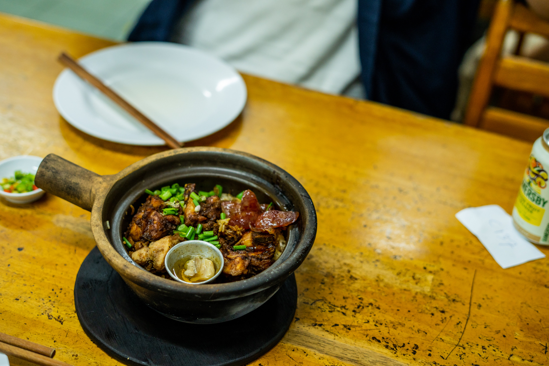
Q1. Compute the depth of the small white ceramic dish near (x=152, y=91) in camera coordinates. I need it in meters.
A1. 0.772 m.

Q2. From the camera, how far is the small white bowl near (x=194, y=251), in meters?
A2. 0.492 m.

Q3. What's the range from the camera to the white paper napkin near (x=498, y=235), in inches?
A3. 23.7 in.

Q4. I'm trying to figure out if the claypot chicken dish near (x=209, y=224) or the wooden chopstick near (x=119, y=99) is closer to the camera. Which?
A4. The claypot chicken dish.

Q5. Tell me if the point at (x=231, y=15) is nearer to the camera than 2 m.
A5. Yes.

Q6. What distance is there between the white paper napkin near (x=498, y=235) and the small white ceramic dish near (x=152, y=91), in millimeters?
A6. 459 mm.

